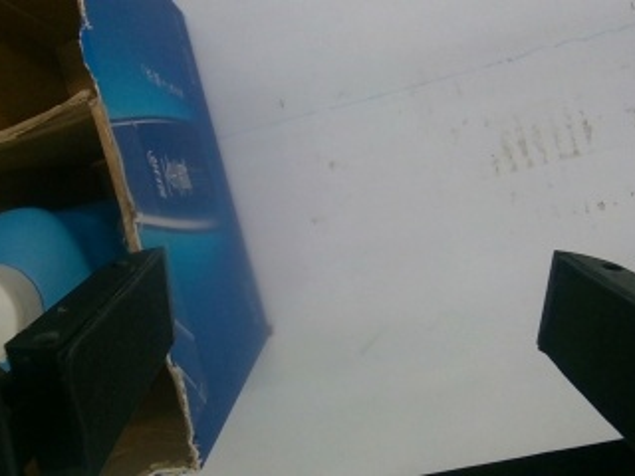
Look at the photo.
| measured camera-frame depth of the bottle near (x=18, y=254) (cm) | 15.0 |
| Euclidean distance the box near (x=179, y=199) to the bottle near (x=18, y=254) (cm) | 7.3 |
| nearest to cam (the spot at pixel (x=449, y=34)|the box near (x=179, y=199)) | box near (x=179, y=199) |
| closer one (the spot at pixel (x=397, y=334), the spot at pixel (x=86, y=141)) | spot at pixel (x=86, y=141) |
